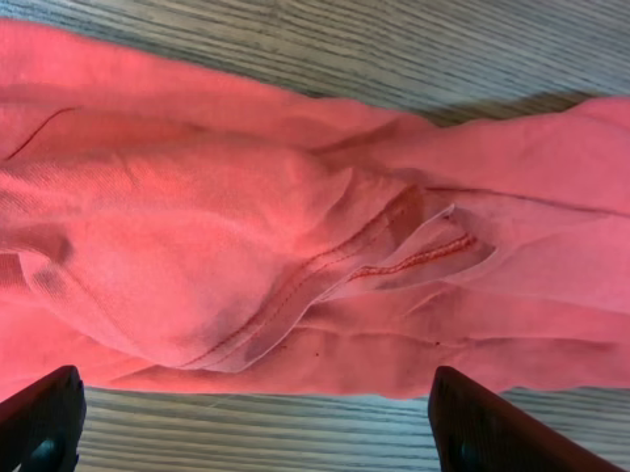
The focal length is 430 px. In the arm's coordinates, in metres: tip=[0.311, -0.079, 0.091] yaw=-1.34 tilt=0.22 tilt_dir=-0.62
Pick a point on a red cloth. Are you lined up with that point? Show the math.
Red cloth: pixel (179, 228)
Going straight down, the gripper lands at: (220, 245)
Offset right in the picture ≈ -0.017 m
Offset up in the picture ≈ 0.014 m
Picture right, in the arm's axes = (cos(yaw), sin(yaw)) = (cos(-1.34), sin(-1.34)) = (0.229, -0.973)
Picture up, in the arm's axes = (-sin(yaw), cos(yaw)) = (0.973, 0.229)
Move = offset right · picture right + offset up · picture up = -0.017 · (0.229, -0.973) + 0.014 · (0.973, 0.229) = (0.010, 0.020) m
Goal = tip + move = (0.311, -0.079) + (0.010, 0.020) = (0.321, -0.059) m
Length of the move = √(0.010² + 0.020²) = 0.022 m
Lined up (within 0.02 m)? 0.022 ≥ 0.02, so no
